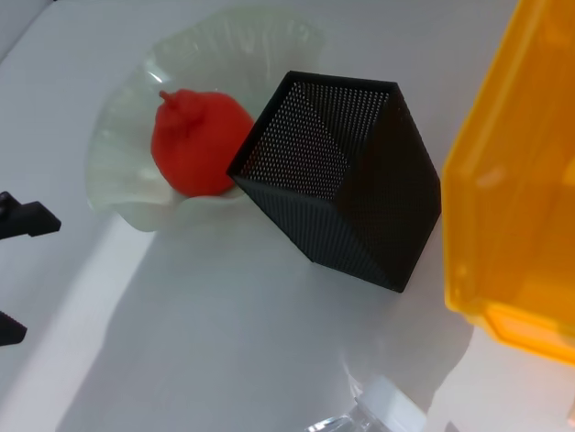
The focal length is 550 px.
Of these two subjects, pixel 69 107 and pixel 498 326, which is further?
pixel 69 107

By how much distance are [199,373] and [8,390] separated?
180 millimetres

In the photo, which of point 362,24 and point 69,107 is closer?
point 362,24

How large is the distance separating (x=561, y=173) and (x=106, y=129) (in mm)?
357

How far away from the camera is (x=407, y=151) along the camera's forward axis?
0.294 metres

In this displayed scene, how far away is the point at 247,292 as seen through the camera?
1.267 feet

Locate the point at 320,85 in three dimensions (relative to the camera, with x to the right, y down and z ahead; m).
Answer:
(0.018, -0.072, 0.307)

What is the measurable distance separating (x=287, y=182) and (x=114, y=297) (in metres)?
0.195

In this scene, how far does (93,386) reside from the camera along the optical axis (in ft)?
1.330

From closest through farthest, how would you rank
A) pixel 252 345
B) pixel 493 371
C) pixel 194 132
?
pixel 493 371
pixel 252 345
pixel 194 132

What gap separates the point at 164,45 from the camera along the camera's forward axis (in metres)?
0.505

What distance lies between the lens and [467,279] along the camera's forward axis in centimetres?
24.5

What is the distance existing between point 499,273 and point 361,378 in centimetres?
10.2

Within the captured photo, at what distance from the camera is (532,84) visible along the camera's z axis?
0.252 meters

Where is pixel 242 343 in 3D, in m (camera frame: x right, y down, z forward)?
(-0.030, 0.084, 0.366)

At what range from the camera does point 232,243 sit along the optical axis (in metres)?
0.416

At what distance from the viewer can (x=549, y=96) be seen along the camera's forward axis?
27.4cm

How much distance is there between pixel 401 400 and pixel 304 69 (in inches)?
11.06

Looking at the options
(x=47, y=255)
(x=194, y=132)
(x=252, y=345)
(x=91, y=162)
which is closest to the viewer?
(x=252, y=345)

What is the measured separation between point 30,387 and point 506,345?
35.3 cm

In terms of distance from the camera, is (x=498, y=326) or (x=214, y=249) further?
(x=214, y=249)

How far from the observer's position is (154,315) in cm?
41.4

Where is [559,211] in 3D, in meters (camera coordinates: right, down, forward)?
(0.152, -0.003, 0.311)
